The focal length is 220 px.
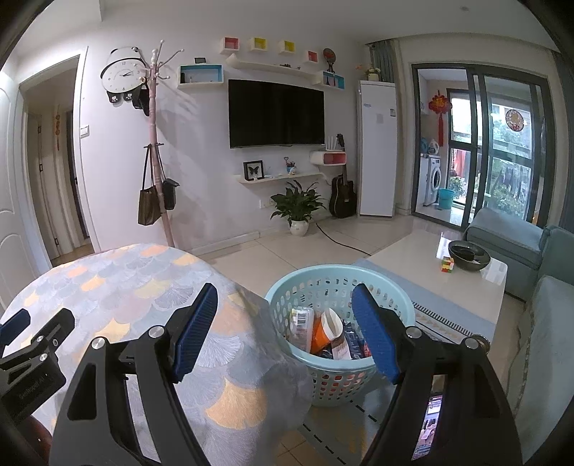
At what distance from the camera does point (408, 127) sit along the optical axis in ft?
7.684

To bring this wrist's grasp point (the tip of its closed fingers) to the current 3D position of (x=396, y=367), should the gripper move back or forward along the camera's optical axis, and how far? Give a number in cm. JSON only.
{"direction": "back", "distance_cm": 7.1}

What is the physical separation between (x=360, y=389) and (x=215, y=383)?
0.331m

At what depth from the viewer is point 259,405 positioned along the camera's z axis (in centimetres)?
13.9

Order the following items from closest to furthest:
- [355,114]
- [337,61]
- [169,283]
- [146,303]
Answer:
1. [146,303]
2. [169,283]
3. [337,61]
4. [355,114]

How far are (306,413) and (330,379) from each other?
10.5 cm

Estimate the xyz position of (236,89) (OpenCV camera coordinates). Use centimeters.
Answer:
(-42.3, -122.6, 155.4)

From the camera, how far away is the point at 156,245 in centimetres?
39.4

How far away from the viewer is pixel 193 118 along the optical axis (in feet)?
4.950

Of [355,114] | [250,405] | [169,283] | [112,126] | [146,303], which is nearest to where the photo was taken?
[250,405]

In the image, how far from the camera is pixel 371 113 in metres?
2.165

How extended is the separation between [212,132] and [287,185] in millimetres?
931

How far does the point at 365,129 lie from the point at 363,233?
1.214m

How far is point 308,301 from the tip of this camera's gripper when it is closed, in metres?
0.378

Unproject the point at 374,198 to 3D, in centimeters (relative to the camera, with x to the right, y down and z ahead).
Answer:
(109.0, -43.9, 257.4)

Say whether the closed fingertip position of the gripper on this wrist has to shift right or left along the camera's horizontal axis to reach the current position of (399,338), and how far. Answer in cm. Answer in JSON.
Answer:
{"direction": "right", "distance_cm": 4.1}

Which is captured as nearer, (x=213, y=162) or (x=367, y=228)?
(x=213, y=162)

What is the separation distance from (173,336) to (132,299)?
9.97 inches

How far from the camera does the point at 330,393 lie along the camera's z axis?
1.045ft

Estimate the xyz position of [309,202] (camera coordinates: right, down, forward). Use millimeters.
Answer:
(214, -286, 2044)

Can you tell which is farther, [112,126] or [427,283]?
[112,126]

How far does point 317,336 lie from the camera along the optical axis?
1.407 feet

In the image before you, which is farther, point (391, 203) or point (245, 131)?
point (391, 203)

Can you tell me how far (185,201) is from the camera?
1.702 m

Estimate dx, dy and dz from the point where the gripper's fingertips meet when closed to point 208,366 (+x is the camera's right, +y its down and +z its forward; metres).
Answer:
(-0.073, 0.087, 0.040)

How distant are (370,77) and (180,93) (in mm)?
2134

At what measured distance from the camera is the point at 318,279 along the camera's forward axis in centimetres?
47.8
